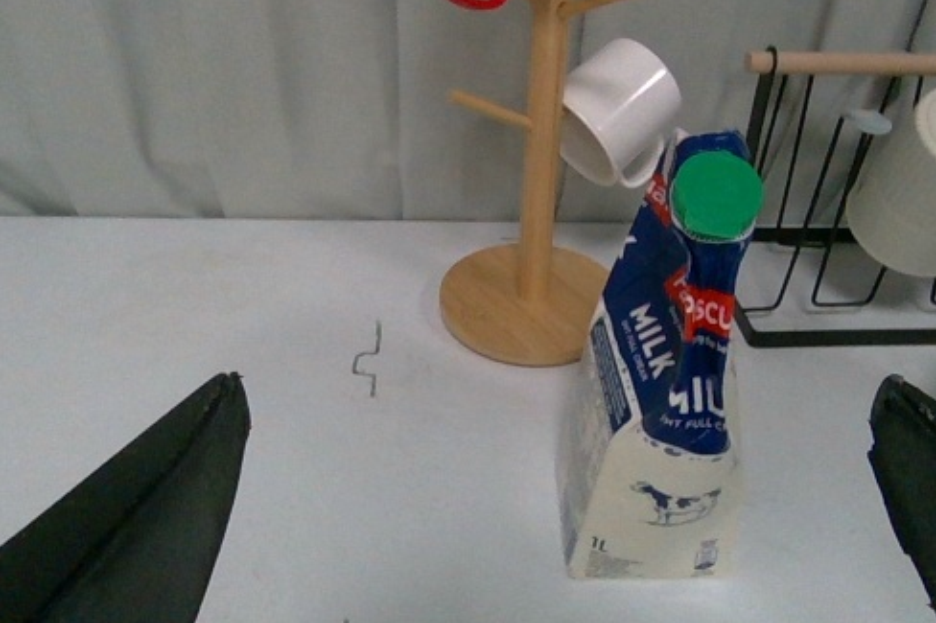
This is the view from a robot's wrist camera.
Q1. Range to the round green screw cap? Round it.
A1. around 27cm

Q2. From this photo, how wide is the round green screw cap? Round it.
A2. around 3cm

